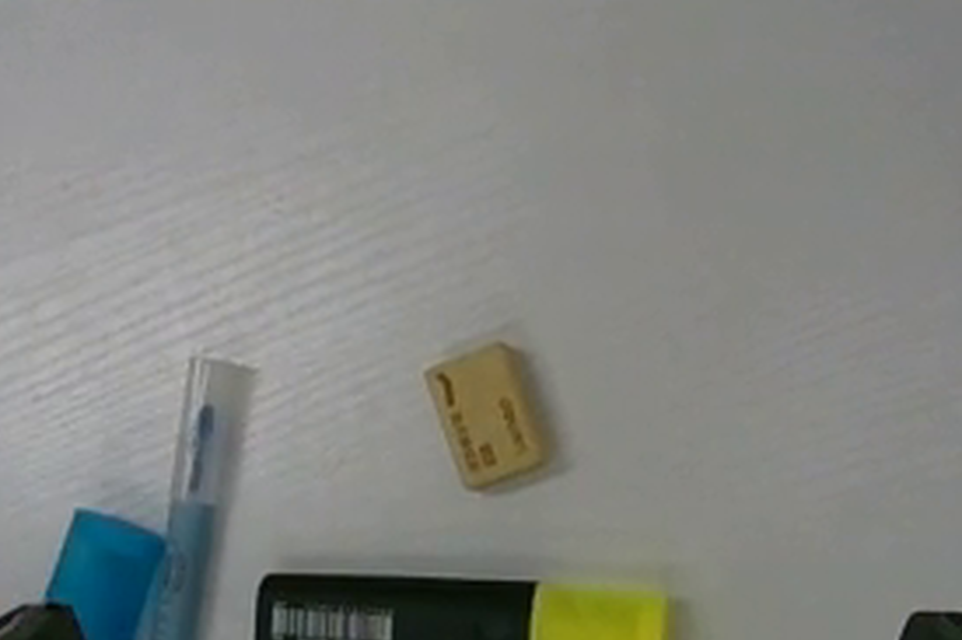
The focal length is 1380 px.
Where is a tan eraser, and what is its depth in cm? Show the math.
Location: (481, 396)
Edge pixels: (469, 355), (511, 477)
Span in pixels = √((511 - 469)² + (477 - 355)²) = 129 px
Physical span ≈ 3.2 cm
Depth = focal length · physical span / span in pixels = 1380 · 3.2 / 129 = 34.2 cm
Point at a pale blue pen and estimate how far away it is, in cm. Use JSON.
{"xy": [218, 389], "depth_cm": 36.7}
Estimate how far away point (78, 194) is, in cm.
38.1
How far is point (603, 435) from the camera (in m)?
0.350
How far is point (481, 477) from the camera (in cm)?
34.4
